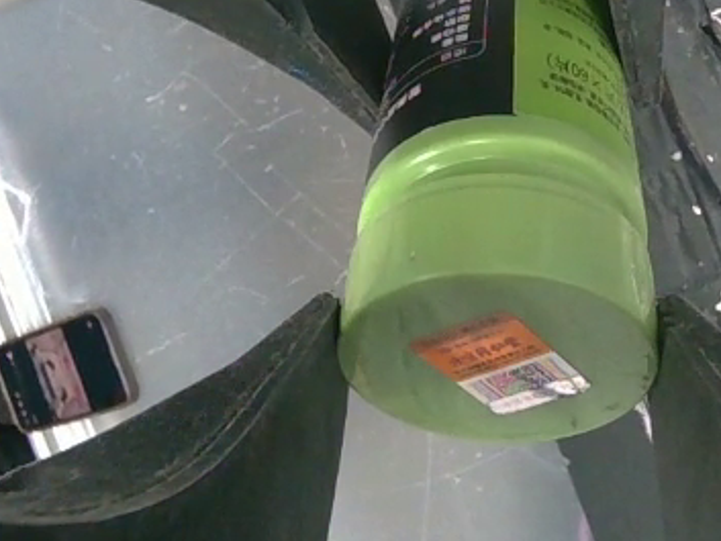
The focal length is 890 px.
Seen from the camera, the point at (570,39) lies at a depth of 15.4 cm.
Looking through the camera, the point at (595,94) is about 14.7 cm away.
Seen from the camera, the point at (507,339) lies at a depth of 13.2 cm.
Comparing how far the point at (691,192) and the point at (174,66) are from the camera, the nearer is the point at (691,192).
The point at (174,66) and the point at (587,21) are 44.5 cm apart.
The distance from the camera to the point at (270,217) is 55.3 cm.
The picture puts the point at (587,21) at a depth of 16.2 cm.
